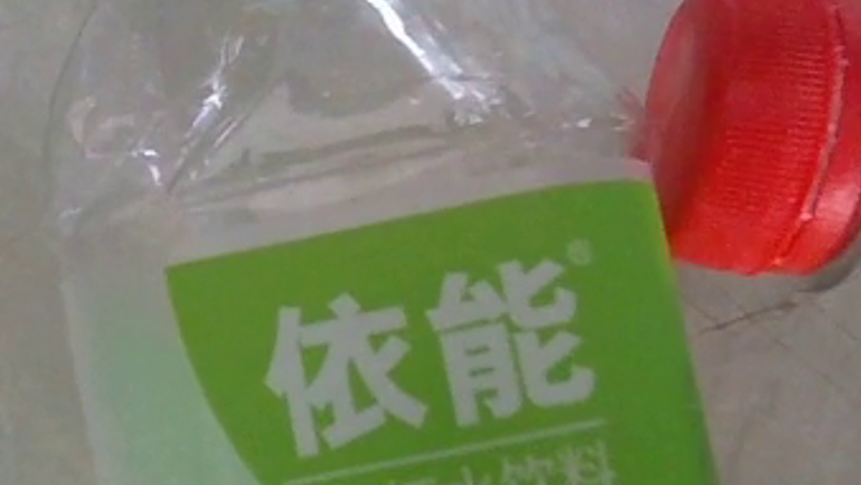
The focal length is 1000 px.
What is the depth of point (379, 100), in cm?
8.9
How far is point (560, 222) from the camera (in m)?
0.08
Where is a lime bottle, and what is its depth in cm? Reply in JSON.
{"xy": [407, 483], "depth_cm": 8.1}
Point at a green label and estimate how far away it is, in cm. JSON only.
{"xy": [453, 387], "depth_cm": 8.1}
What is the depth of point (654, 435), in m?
0.08
